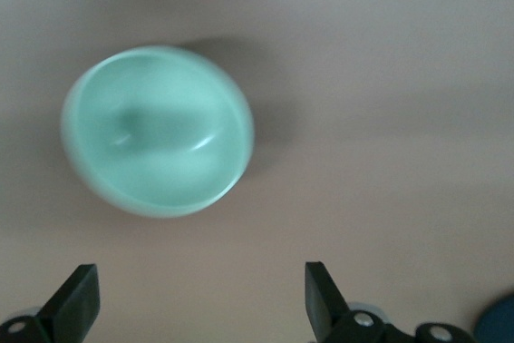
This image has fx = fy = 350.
Is rightward gripper motion going to take it toward the green bowl near [158, 129]? (yes/no) no
Is 90 mm forward too short, in the sense that the gripper's fingertips would stop short of the green bowl near [158, 129]? (yes/no) yes
